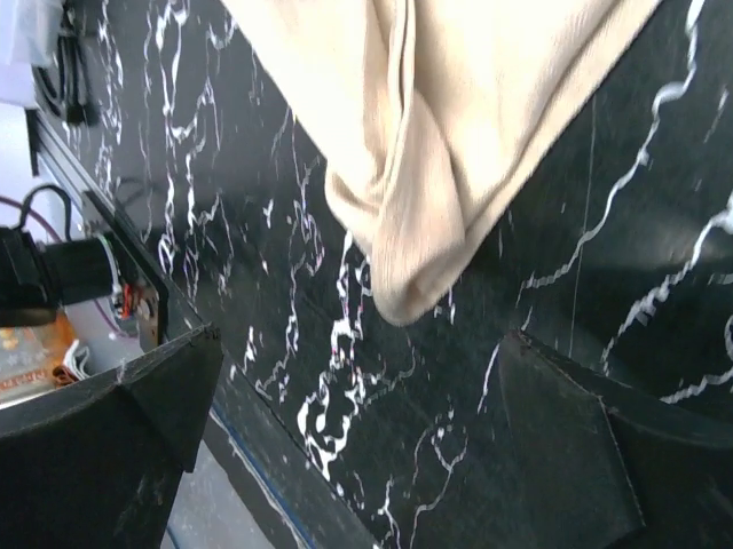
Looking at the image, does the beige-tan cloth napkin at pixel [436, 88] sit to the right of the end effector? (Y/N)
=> Y
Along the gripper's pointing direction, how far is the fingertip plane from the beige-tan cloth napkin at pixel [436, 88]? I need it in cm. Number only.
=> 8
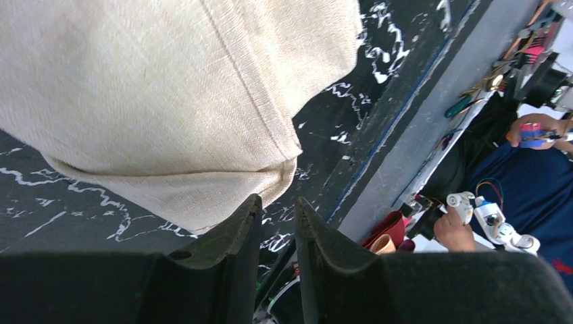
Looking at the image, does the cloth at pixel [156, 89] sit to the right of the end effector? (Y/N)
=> N
